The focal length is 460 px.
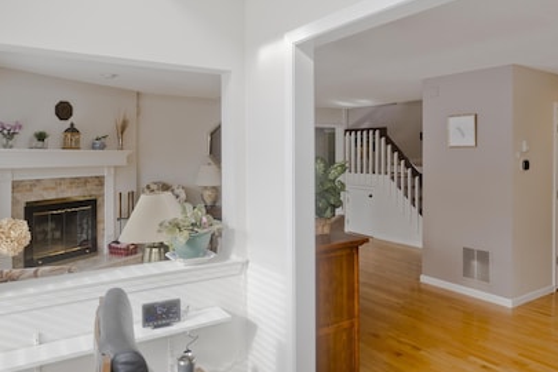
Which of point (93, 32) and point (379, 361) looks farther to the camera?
point (379, 361)

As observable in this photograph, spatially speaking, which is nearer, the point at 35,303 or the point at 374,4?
the point at 374,4

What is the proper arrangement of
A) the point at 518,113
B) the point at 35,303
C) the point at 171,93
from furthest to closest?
the point at 171,93
the point at 518,113
the point at 35,303

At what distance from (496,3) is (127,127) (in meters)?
4.87

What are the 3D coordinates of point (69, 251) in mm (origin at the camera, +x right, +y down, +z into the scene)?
(-2464, 763, 5767)

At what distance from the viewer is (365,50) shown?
3.75m

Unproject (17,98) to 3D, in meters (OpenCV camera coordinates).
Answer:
(-2.74, -0.94, 5.07)

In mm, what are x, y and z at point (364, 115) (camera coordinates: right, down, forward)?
(1840, -1524, 9636)

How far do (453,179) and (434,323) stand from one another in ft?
5.18

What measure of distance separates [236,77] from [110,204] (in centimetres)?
394

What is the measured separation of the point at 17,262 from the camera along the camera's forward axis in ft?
17.3

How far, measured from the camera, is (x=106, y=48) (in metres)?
2.29

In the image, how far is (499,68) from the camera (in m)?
4.23

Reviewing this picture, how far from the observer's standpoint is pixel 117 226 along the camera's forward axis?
6137 mm

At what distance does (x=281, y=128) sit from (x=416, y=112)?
731cm

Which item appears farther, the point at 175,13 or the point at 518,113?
the point at 518,113

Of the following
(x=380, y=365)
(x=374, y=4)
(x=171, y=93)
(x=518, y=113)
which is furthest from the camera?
(x=171, y=93)

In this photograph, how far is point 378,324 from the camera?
403 centimetres

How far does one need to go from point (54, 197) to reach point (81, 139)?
2.42 feet

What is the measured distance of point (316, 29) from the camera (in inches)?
80.0

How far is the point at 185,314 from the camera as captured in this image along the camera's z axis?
2476 millimetres

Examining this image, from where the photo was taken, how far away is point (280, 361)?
245cm

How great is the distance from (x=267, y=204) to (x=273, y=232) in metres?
0.15
